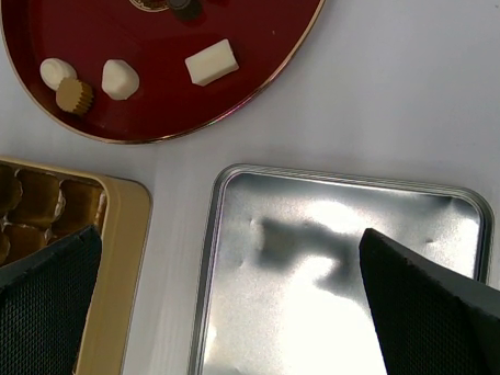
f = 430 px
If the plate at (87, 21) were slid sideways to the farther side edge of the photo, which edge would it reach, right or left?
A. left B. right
B.
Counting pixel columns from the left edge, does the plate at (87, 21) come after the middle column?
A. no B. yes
A.
